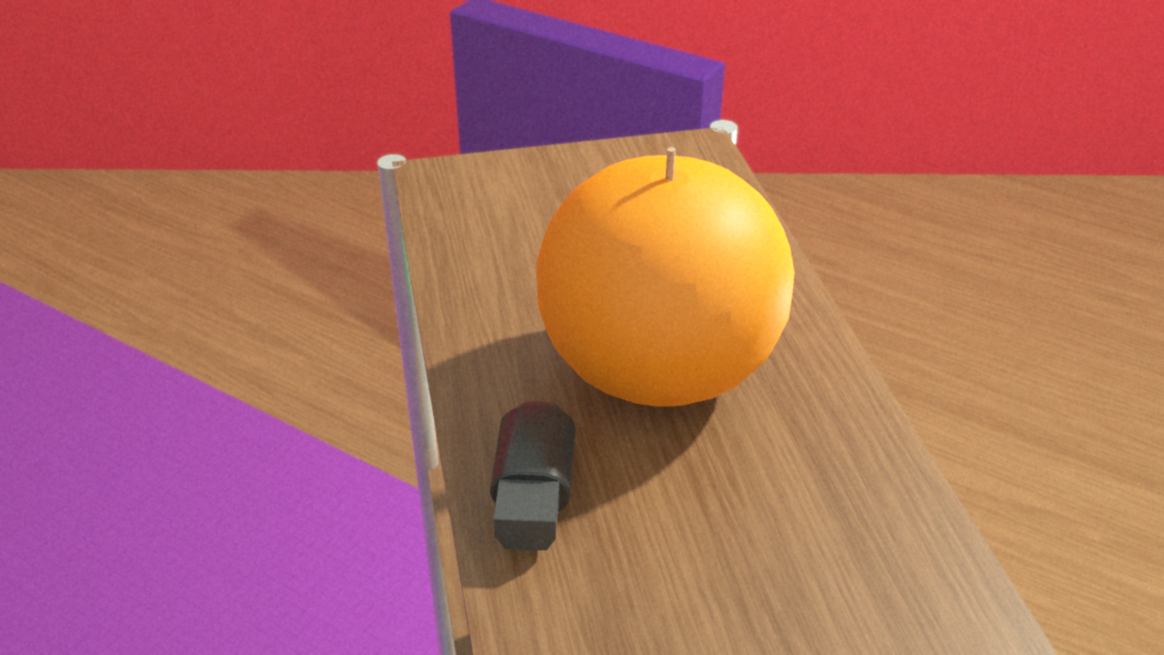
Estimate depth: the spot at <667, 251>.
~33.0 cm.
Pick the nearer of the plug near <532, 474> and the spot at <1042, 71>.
The plug near <532, 474>.
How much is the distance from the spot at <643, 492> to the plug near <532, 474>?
~3.8 cm.
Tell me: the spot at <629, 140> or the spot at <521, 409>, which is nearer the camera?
The spot at <521, 409>.
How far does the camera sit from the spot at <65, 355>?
~127.0 cm.
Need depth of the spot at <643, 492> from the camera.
~34.9 cm.
